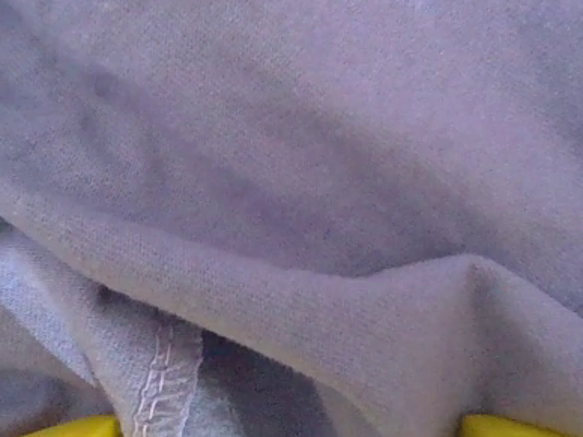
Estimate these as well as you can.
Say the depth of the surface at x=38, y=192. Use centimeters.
Roughly 8.2 cm.
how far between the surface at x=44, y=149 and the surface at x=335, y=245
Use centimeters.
Roughly 4.7 cm.
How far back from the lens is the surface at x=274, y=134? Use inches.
Roughly 3.6 in.
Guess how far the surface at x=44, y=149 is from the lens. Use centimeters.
Roughly 8.6 cm.
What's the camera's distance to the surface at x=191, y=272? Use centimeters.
Roughly 7.6 cm.
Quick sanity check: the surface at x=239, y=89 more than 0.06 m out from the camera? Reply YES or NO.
YES.
